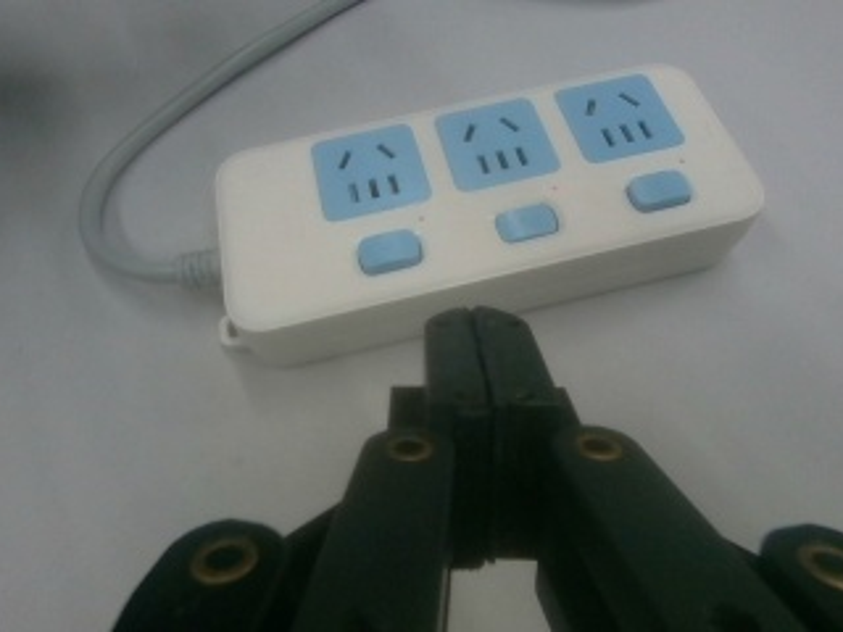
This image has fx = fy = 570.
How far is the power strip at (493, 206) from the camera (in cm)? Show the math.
Actual size ≈ 16.5 cm
Edge pixels: (223, 267), (740, 152)
Size in the image = sqrt((740 - 223)^2 + (267 - 152)^2) = 530 px
Distance from the camera = focal length * actual size / size in the image = 570 * 16.5 / 530 = 17.7 cm
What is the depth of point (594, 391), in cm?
17.9
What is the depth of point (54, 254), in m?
0.211
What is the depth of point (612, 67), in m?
0.244
